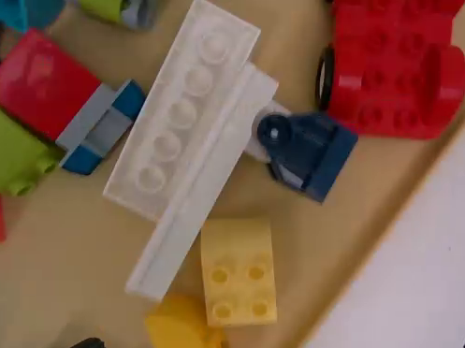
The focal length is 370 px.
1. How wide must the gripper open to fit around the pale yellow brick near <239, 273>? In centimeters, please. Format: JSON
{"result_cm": 3.2}
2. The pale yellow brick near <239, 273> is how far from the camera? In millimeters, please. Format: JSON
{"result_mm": 164}
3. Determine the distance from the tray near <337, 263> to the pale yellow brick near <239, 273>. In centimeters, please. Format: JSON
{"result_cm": 5.1}
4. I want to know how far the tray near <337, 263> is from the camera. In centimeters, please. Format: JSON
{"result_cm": 18.5}
